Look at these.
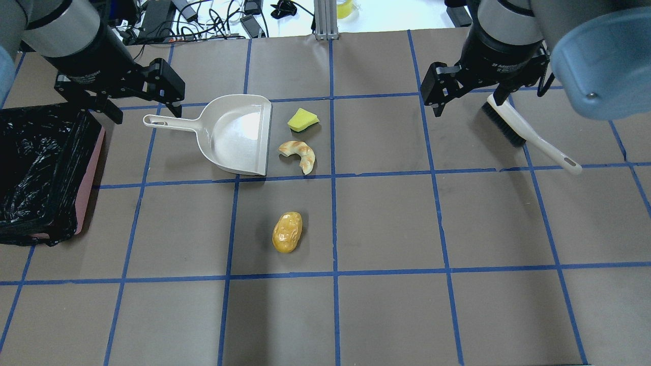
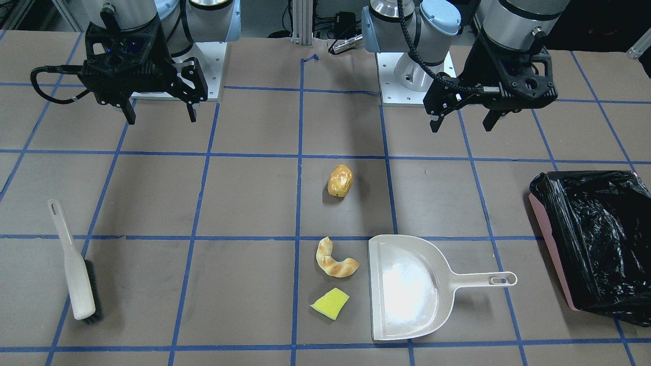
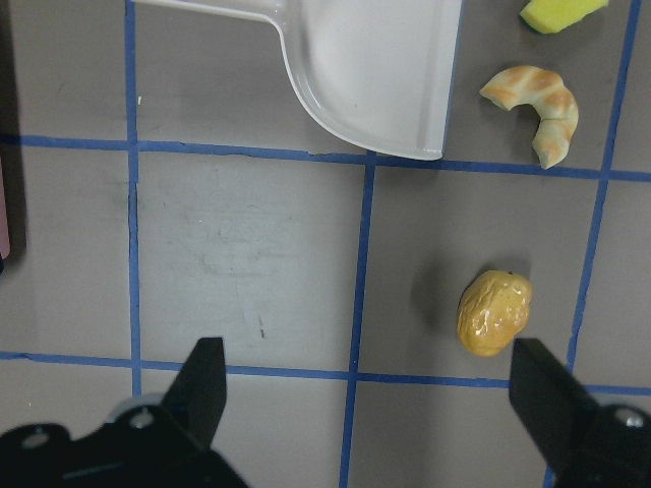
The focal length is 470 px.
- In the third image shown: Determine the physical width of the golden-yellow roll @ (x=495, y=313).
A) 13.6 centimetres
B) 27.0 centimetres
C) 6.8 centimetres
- C) 6.8 centimetres
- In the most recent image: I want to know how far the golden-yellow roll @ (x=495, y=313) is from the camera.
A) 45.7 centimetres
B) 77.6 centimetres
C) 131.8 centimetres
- A) 45.7 centimetres
